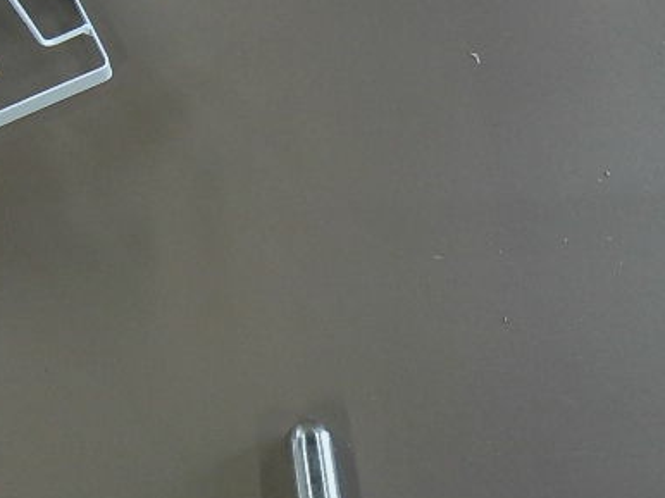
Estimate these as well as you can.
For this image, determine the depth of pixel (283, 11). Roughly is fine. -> roughly 470 mm
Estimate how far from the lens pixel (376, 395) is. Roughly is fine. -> roughly 421 mm
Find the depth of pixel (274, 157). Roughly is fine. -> roughly 447 mm
